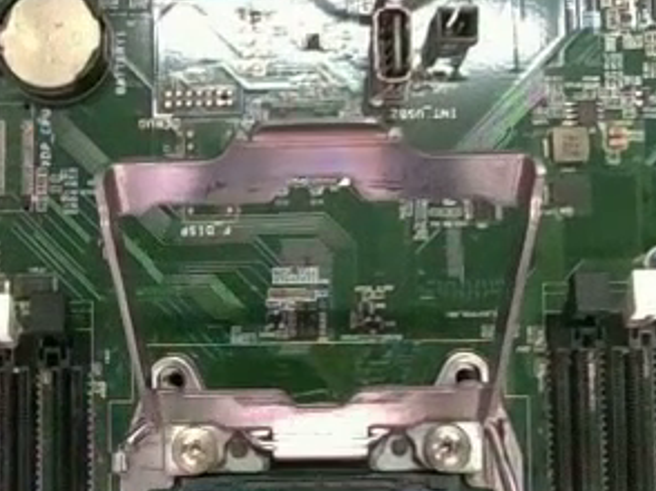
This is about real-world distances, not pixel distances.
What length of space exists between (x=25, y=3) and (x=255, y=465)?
0.098 m

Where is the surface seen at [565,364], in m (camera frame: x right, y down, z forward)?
(0.045, 0.023, 0.169)

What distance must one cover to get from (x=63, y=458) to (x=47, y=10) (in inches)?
3.39

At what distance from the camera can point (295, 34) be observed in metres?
0.176

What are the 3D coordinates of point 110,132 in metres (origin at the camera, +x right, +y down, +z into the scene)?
(-0.043, -0.022, 0.173)

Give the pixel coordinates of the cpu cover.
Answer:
(324,168)

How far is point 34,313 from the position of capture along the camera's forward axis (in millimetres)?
154

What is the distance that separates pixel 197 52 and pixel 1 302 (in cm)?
6.2

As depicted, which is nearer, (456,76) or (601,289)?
(601,289)

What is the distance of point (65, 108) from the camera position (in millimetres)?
173

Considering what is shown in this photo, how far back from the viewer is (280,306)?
17.0 cm

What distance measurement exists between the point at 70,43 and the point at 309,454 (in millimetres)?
90

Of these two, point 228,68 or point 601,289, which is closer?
point 601,289

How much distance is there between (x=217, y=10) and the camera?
0.176 meters

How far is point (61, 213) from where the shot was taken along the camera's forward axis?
171 millimetres

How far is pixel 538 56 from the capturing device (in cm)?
17.7

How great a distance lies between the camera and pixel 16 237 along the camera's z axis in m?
0.170
